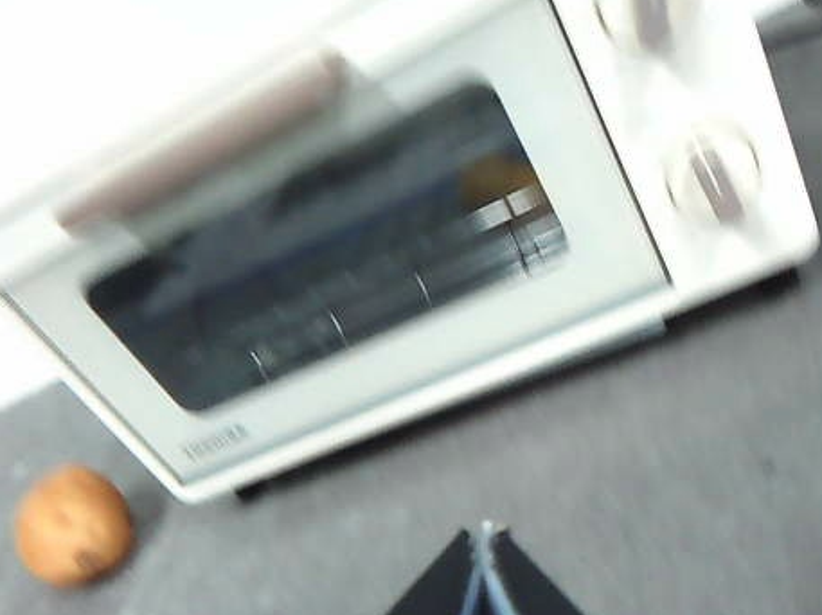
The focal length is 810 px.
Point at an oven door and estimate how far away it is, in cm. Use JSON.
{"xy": [369, 268], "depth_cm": 37.5}
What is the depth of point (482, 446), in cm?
40.9
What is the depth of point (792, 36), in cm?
63.0
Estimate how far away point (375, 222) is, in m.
0.360
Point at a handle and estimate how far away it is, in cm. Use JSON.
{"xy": [207, 139], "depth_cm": 31.7}
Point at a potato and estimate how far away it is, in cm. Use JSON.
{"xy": [72, 525], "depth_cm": 47.7}
